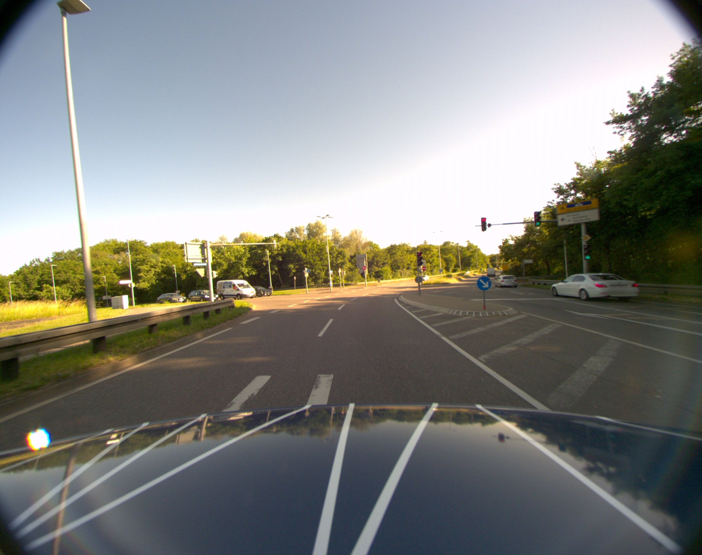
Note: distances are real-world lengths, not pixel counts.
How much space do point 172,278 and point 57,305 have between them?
62124mm

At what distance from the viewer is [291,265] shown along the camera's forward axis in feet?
177

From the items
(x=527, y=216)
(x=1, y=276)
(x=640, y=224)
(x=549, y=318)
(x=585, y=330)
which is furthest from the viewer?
(x=1, y=276)

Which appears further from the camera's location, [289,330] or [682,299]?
[682,299]

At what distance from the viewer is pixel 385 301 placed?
17869mm

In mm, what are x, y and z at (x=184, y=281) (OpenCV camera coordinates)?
(-45083, 214, 66056)

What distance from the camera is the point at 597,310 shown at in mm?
10414

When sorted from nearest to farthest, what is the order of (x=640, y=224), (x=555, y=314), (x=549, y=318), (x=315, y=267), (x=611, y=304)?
(x=549, y=318), (x=555, y=314), (x=611, y=304), (x=640, y=224), (x=315, y=267)

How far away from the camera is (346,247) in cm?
7302

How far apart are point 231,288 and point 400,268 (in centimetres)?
5662

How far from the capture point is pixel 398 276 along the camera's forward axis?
74.8 m

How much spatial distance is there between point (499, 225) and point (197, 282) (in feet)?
225

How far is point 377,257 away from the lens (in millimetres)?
75779

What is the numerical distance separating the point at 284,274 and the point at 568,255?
51.9m

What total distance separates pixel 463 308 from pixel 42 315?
2406cm

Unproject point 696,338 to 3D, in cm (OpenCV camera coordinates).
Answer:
(831, 140, 596)

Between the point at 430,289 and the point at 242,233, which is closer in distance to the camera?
the point at 430,289

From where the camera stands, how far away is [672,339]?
19.6 ft

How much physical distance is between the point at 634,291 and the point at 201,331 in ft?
56.1

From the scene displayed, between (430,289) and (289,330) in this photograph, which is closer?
(289,330)

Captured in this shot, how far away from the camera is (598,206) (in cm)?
1740

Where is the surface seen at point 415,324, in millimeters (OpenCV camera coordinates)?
(2300, 1598, 8944)

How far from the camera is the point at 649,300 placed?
34.3 feet
